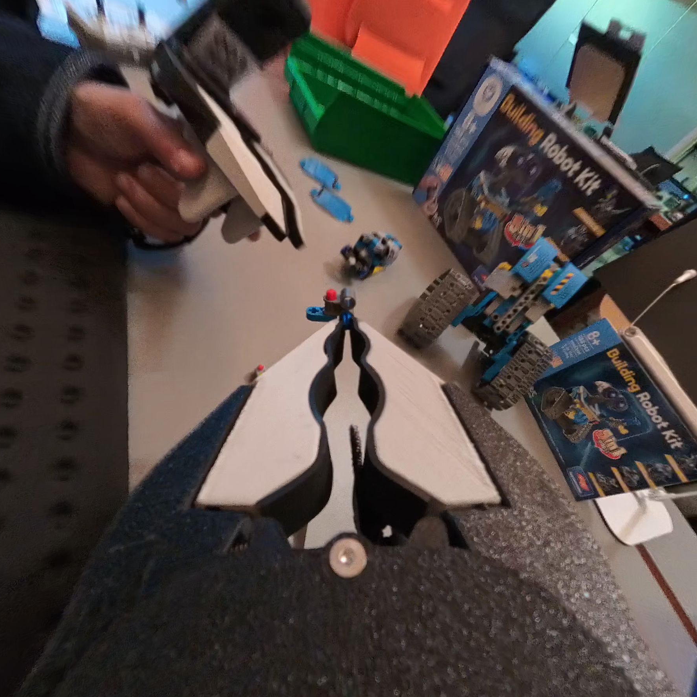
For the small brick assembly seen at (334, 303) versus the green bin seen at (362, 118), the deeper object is the green bin.
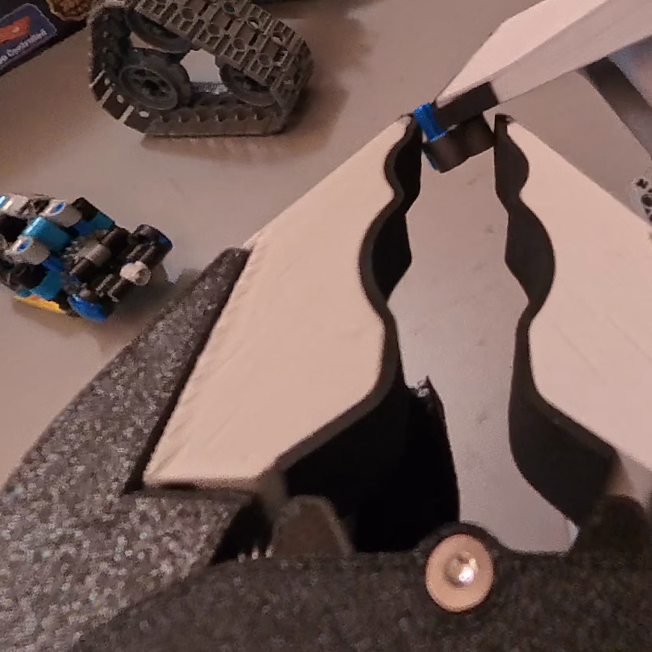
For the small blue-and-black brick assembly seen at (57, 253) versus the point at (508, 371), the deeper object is the small blue-and-black brick assembly seen at (57, 253).
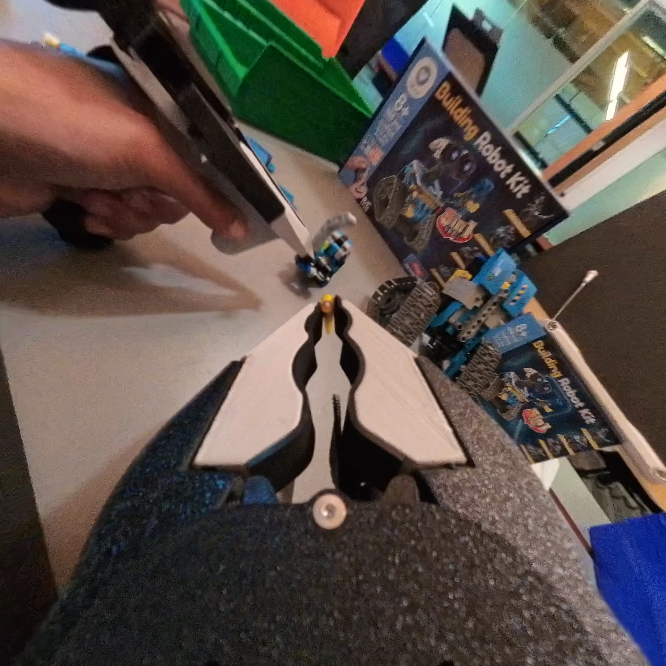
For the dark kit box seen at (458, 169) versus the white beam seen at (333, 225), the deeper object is the dark kit box.
